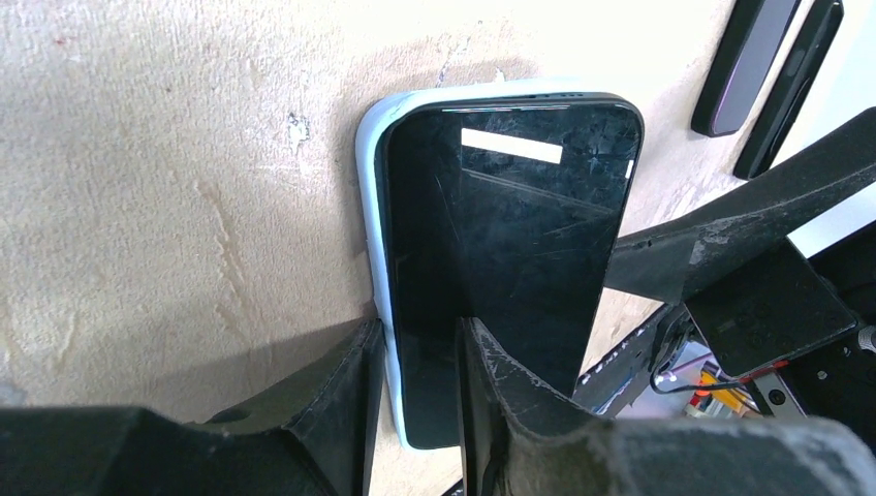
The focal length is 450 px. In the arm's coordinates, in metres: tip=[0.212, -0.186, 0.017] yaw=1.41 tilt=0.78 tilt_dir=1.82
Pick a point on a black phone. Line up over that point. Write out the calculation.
Black phone: at (503, 181)
Spot straight below the gripper: (421, 327)
Offset right in the picture ≈ 0.017 m
Offset up in the picture ≈ 0.051 m
Picture right, in the arm's axes = (cos(yaw), sin(yaw)) = (cos(1.41), sin(1.41)) = (0.160, 0.987)
Picture up, in the arm's axes = (-sin(yaw), cos(yaw)) = (-0.987, 0.160)
Move = offset right × picture right + offset up × picture up = 0.017 × (0.160, 0.987) + 0.051 × (-0.987, 0.160) = (-0.048, 0.025) m
Target = tip + move = (0.212, -0.186) + (-0.048, 0.025) = (0.164, -0.161) m
Length of the move = √((-0.048)² + 0.025²) = 0.054 m
Lined up before the move (within 0.02 m)? 0.054 ≥ 0.02, so no
